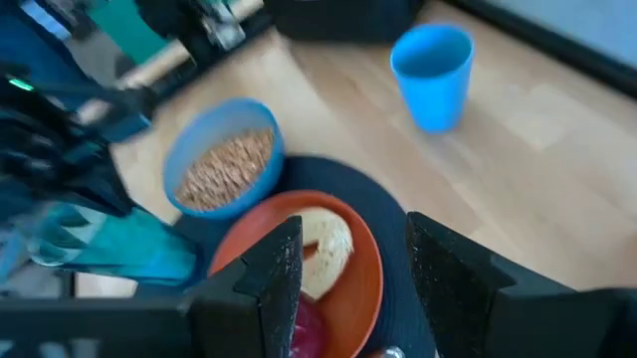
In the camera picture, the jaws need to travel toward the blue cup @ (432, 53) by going up.
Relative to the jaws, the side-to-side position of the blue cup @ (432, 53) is 0.12 meters right.
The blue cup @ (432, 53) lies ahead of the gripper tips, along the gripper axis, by 0.29 meters.
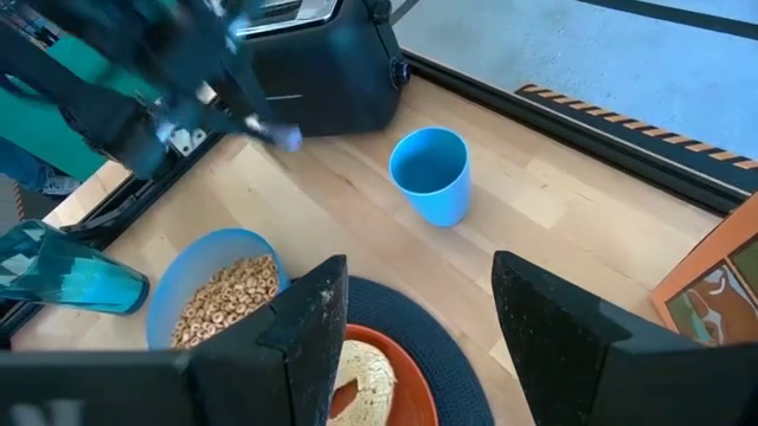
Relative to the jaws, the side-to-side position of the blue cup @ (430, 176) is 0.05 meters right.
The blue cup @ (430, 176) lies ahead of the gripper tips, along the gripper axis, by 0.33 meters.
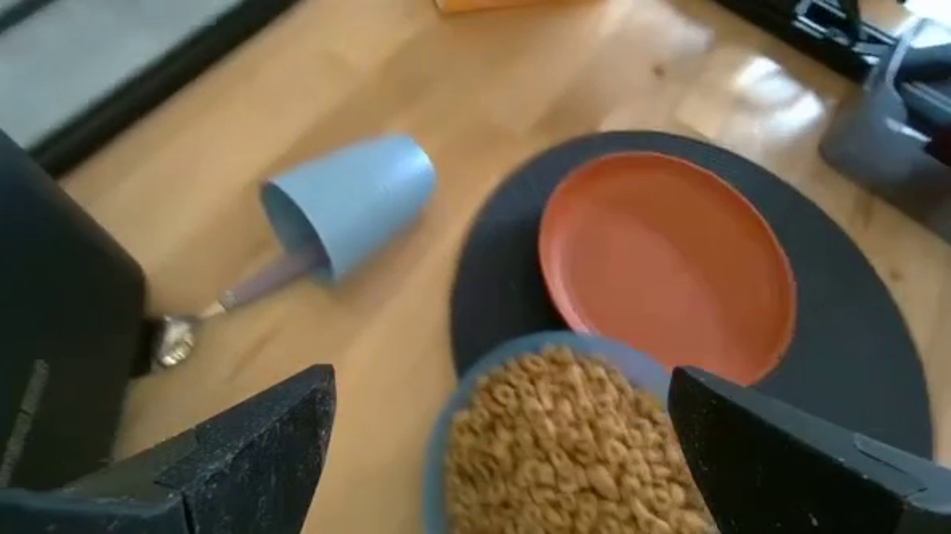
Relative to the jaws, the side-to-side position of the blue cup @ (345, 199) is 0.08 meters left.
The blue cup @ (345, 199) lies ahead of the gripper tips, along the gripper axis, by 0.22 meters.
